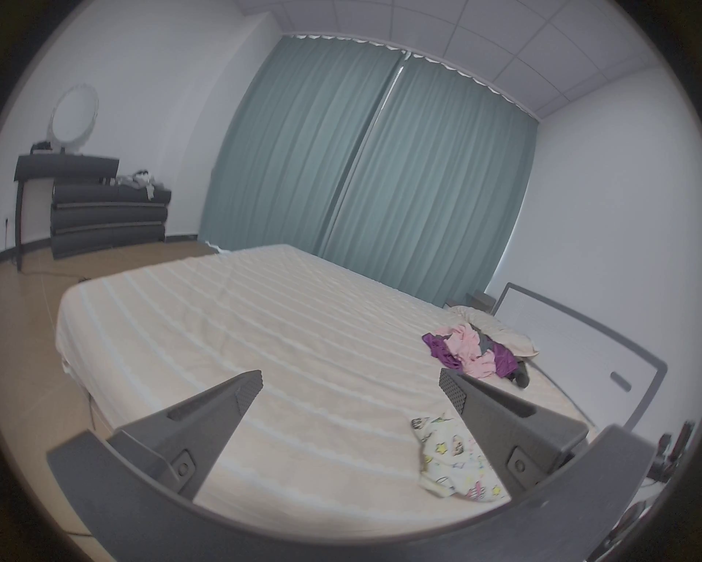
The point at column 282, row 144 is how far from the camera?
1614 millimetres
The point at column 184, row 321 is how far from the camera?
348 millimetres
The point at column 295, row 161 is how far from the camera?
1652 millimetres
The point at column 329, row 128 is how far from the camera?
1536 millimetres
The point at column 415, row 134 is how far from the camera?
1466 millimetres
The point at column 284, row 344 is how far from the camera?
444 millimetres
